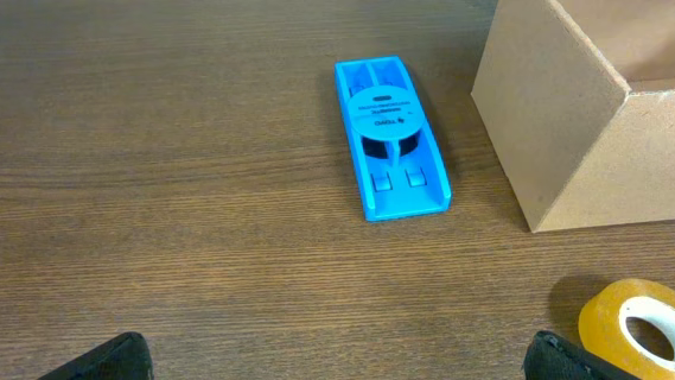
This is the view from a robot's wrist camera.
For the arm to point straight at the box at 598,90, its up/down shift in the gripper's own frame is 4.8 centimetres up.
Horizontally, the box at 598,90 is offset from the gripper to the right.
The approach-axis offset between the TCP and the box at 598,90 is 10.2 centimetres.
